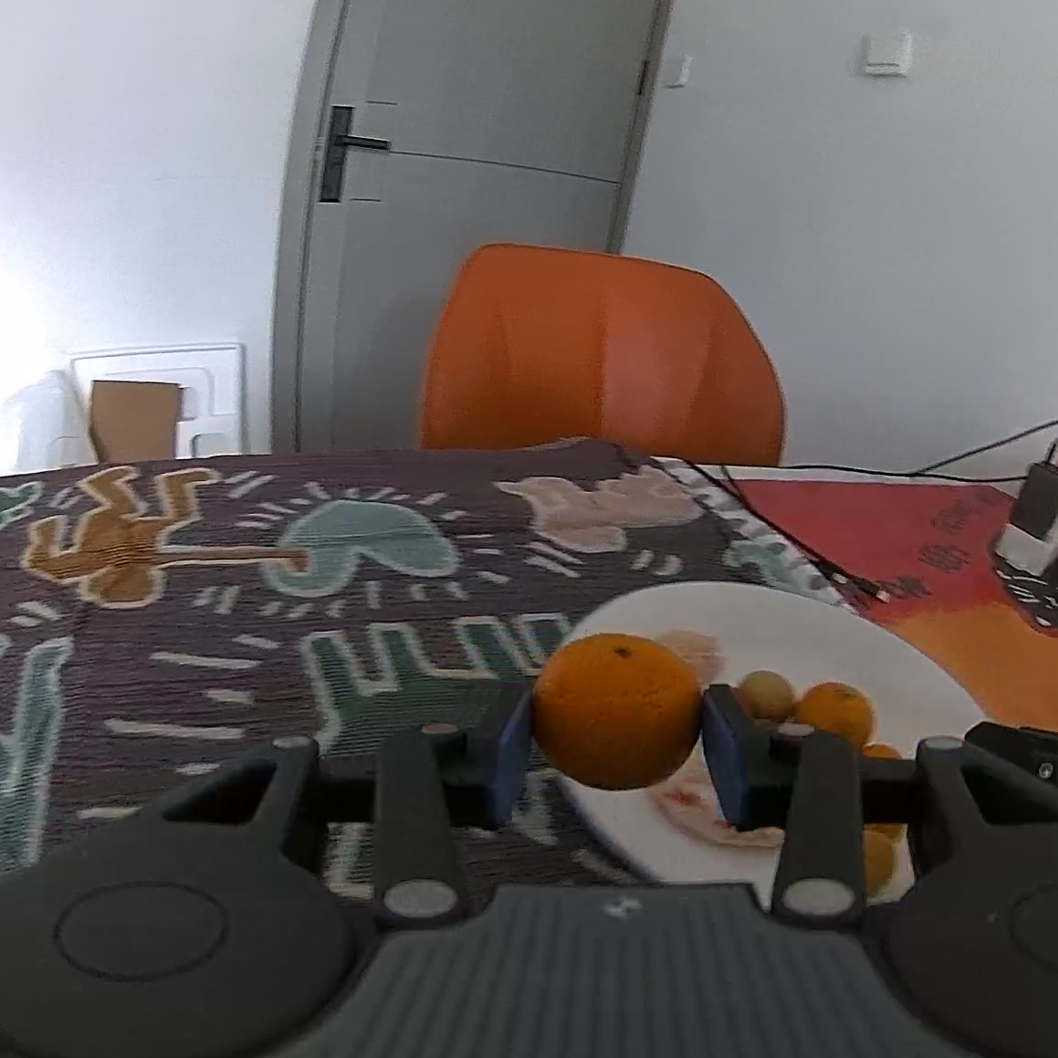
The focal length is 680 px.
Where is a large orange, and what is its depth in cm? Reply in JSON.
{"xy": [616, 705], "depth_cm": 13.3}
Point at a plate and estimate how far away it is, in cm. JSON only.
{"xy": [803, 639], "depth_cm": 33.9}
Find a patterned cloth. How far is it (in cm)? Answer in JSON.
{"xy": [104, 631], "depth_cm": 26.0}
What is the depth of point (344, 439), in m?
1.635
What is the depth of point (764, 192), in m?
1.206
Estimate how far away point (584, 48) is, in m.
1.393
